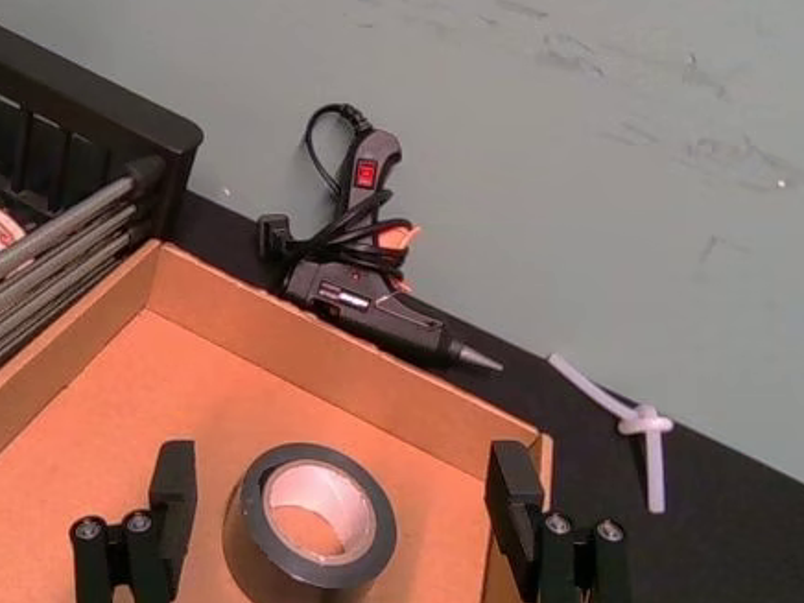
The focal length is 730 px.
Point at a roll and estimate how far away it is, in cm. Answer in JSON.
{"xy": [319, 561], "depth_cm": 24.6}
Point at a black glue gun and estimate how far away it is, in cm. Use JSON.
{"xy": [343, 275], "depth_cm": 38.3}
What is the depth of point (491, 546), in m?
0.306
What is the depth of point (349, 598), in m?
0.248
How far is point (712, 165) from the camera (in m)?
0.353
